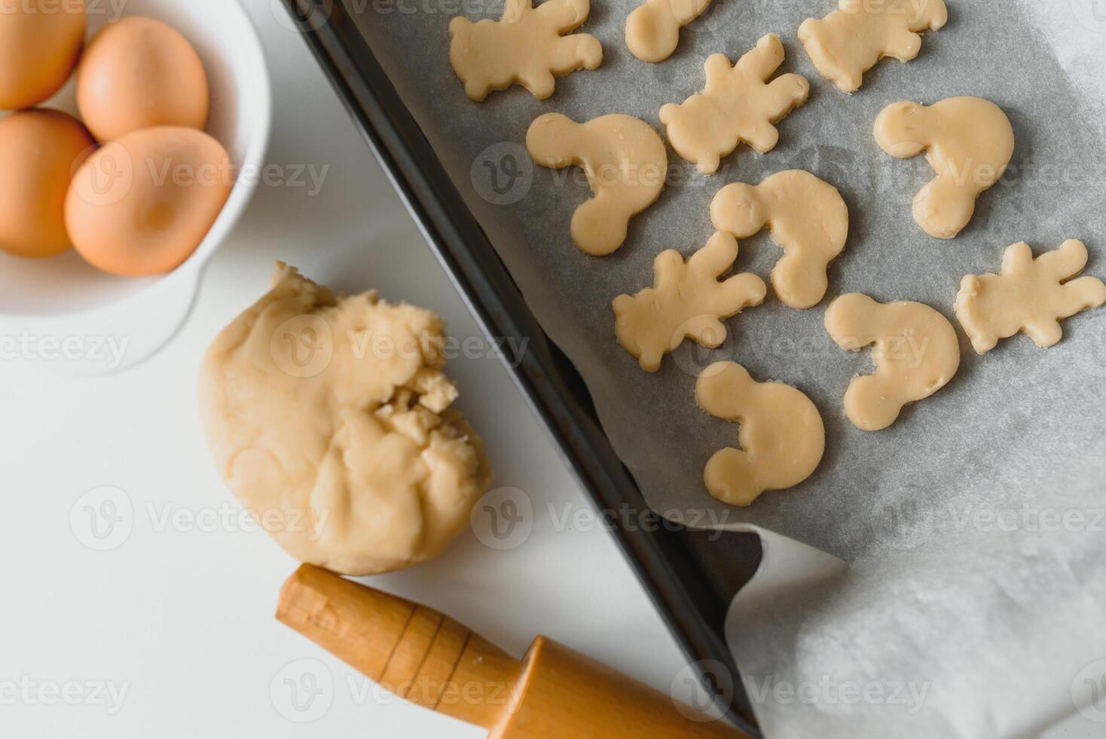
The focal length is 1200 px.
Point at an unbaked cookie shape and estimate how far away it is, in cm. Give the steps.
Position in the image: (685, 302)
Edges: (621, 343), (747, 272)
Size in the image = √((747 - 621)² + (343 - 272)²) = 145 px
Actual size ≈ 5.1 cm
Depth = focal length × actual size / size in the image = 1200 × 5.1 / 145 = 42.2 cm
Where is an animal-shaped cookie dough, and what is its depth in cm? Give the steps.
Position in the image: (734, 106)
Edges: (676, 151), (798, 75)
Size in the image = √((798 - 676)² + (151 - 75)²) = 144 px
Actual size ≈ 5.2 cm
Depth = focal length × actual size / size in the image = 1200 × 5.2 / 144 = 43.3 cm
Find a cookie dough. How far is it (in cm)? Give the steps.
Position in the image: (340, 427)
Edges: (250, 308), (436, 553)
Size in the image = √((436 - 250)² + (553 - 308)²) = 308 px
Actual size ≈ 10.0 cm
Depth = focal length × actual size / size in the image = 1200 × 10.0 / 308 = 39.0 cm
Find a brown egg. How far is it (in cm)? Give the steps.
Position in the image: (147, 199)
Edges: (74, 246), (222, 148)
Size in the image = √((222 - 74)² + (246 - 148)²) = 178 px
Actual size ≈ 5.5 cm
Depth = focal length × actual size / size in the image = 1200 × 5.5 / 178 = 37.1 cm
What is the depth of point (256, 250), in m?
0.429
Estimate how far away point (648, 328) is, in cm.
42.1
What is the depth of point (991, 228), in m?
0.438
